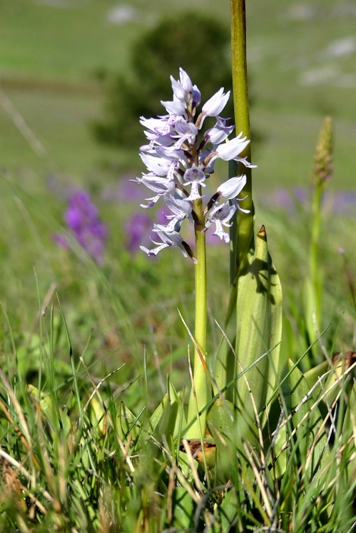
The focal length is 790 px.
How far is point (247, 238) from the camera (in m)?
0.311
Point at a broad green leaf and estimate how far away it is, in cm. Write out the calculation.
Position in the image: (257, 336)
Endpoints: (251, 442), (263, 226)
Apparent size = sqrt((263 - 251)**2 + (442 - 226)**2) = 216 px
Real size ~ 8.5 cm
Depth = focal length * real size / apparent size = 790 * 8.5 / 216 = 31.1 cm
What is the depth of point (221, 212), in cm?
30.3
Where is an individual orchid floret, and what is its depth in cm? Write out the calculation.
Position in the image: (169, 242)
Endpoints: (140, 246), (191, 248)
Apparent size = sqrt((191 - 140)**2 + (248 - 246)**2) = 51 px
Real size ~ 2.0 cm
Depth = focal length * real size / apparent size = 790 * 2.0 / 51 = 31.0 cm
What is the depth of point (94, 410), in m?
0.340
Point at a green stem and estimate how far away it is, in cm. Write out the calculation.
Position in the image: (199, 330)
Endpoints: (199, 436), (201, 200)
Apparent size = sqrt((201 - 199)**2 + (436 - 200)**2) = 236 px
Real size ~ 9.2 cm
Depth = focal length * real size / apparent size = 790 * 9.2 / 236 = 30.8 cm
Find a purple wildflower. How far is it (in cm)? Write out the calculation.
Position in the image: (85, 225)
Endpoints: (73, 192), (98, 264)
Apparent size = sqrt((98 - 73)**2 + (264 - 192)**2) = 76 px
Real size ~ 7.0 cm
Depth = focal length * real size / apparent size = 790 * 7.0 / 76 = 72.8 cm
